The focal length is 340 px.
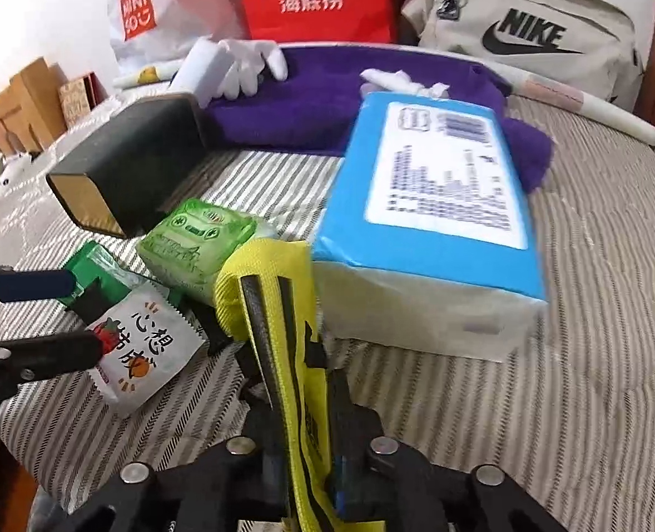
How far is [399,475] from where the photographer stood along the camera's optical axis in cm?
6.3

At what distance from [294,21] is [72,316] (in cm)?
48.8

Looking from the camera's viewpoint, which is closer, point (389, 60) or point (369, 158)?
point (369, 158)

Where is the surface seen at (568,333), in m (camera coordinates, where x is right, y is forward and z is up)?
(0.133, 0.152, -0.034)

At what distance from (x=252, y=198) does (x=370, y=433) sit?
0.190 metres

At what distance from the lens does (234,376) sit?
0.154m

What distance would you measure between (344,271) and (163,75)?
1.769 feet

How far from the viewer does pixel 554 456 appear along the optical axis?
4.49 inches

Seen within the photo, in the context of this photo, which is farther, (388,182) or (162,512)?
(388,182)

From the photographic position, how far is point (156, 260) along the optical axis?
0.173 meters

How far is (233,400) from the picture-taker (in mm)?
146

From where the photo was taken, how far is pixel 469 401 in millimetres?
137

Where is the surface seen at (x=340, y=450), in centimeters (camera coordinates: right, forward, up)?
(0.3, 7.6, -4.5)

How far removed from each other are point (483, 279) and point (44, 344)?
167 mm

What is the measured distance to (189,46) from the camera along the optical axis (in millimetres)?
435

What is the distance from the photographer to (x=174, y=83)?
0.283 metres

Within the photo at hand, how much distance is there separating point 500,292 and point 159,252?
0.166 metres

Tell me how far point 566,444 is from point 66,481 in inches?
10.01

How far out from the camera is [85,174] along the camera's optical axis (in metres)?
0.176

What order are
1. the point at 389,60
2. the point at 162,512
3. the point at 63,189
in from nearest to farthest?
the point at 162,512 → the point at 63,189 → the point at 389,60

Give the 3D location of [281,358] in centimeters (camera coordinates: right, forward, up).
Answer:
(-1.2, 8.7, -2.4)

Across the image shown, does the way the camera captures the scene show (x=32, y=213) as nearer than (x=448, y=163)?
No

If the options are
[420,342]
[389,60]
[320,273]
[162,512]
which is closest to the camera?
[162,512]
